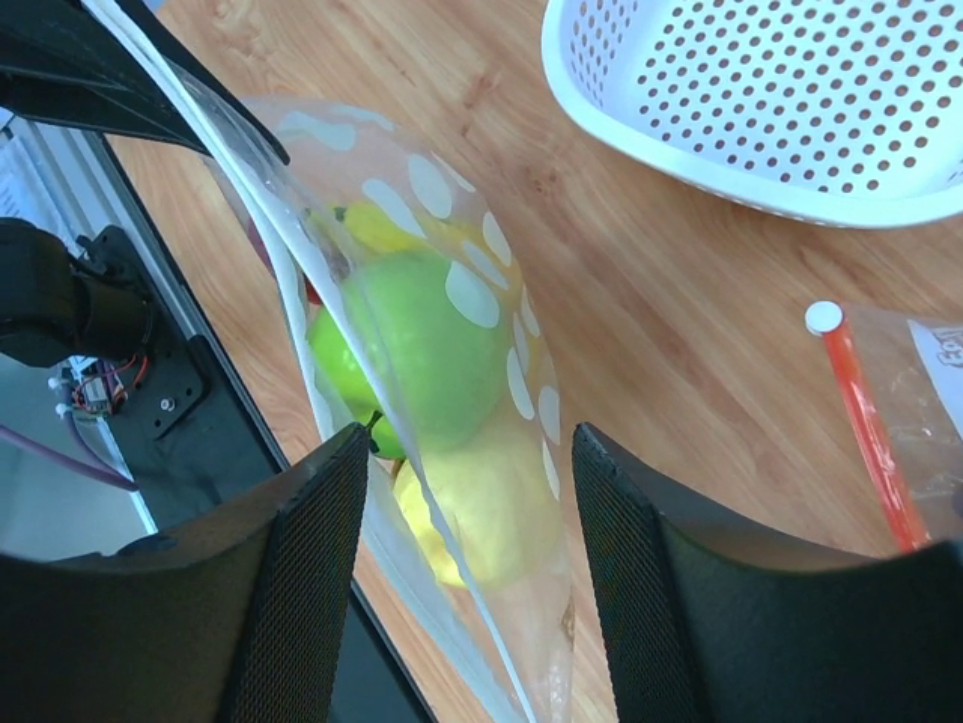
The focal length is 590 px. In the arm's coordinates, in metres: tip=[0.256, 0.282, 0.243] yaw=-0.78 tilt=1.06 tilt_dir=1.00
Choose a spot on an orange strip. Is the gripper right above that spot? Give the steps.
Orange strip: pixel (905, 518)
Going straight down, the gripper lands at: (598, 447)
Offset right in the picture ≈ 0.138 m
Offset up in the picture ≈ -0.032 m
Picture right, in the arm's axes = (cos(yaw), sin(yaw)) = (cos(-0.78), sin(-0.78)) = (0.711, -0.703)
Picture up, in the arm's axes = (-sin(yaw), cos(yaw)) = (0.703, 0.711)
Move = offset right × picture right + offset up × picture up = 0.138 × (0.711, -0.703) + (-0.032) × (0.703, 0.711) = (0.076, -0.120) m
Target = tip + move = (0.256, 0.282) + (0.076, -0.120) = (0.332, 0.162) m
Distance to move = √(0.076² + (-0.120)²) = 0.142 m
Lined up (within 0.02 m)? 0.142 ≥ 0.02, so no
